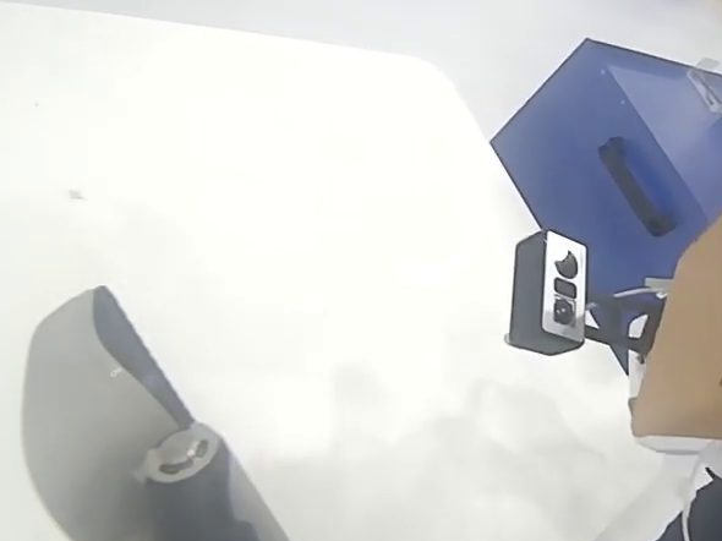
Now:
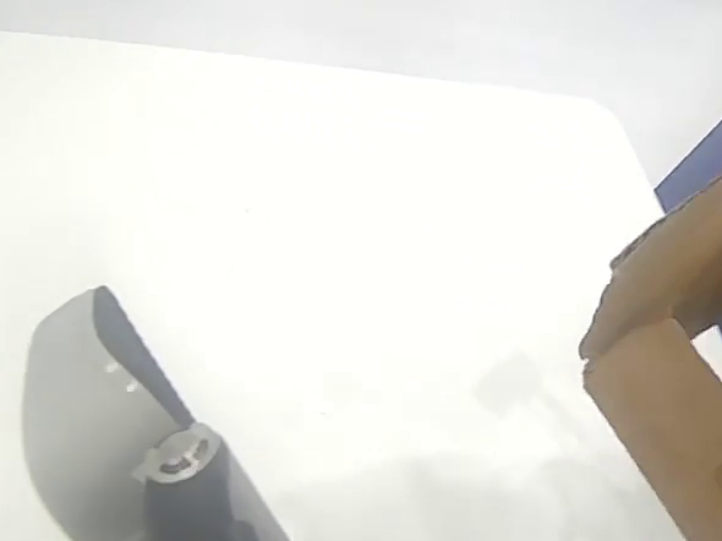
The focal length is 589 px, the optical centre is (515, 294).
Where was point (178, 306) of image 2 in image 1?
[20, 321]
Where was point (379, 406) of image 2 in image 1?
[286, 398]
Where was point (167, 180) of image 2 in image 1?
out of view
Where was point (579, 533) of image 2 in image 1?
[495, 481]
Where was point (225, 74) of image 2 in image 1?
[12, 27]
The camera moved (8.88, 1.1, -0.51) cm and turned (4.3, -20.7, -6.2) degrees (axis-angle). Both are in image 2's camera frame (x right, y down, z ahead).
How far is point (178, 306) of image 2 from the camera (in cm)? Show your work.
Match in image 1: (20, 321)
Lens distortion: too large to triangulate
Estimated depth ~ 42.6 cm
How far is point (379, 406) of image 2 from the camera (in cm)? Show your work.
Match in image 1: (286, 398)
Lens distortion: small
Without the rotation = (286, 398) rotated by (-4.3, 20.7, 6.2) degrees = (496, 423)
Shift in x = 496 - 379 = 117 px
Pixels from centre = 496 - 515 = -19 px
Depth = (focal length * move right - pixels from centre * move ahead) / shift = (589 * 8.88 - (-19) * (-0.51)) / 117 = (5230.32 - 9.69) / 117 = 5220.63 / 117 = 44.6 cm
